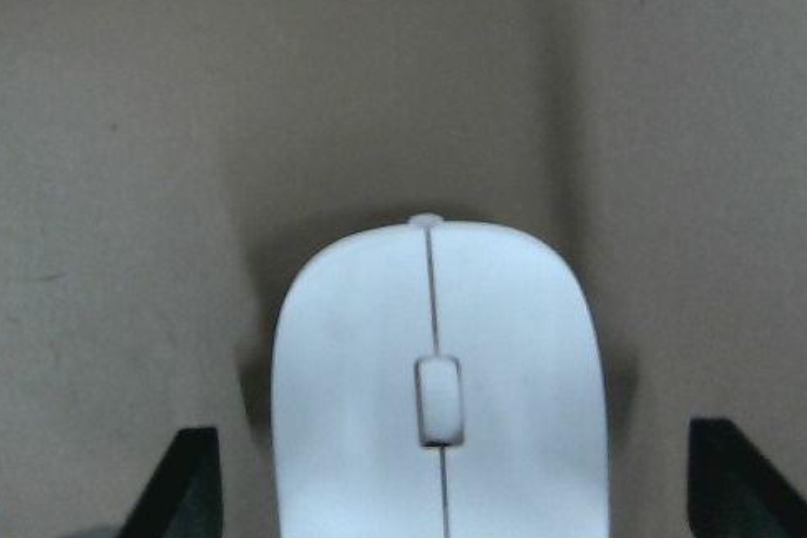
sideways + vertical offset from gripper axis to the mouse at 439,401
[centimeters]
Answer:
0.4 cm to the left; 2.2 cm up
Report the depth value at the mouse at 439,401. [centimeters]
Answer:
12.8 cm
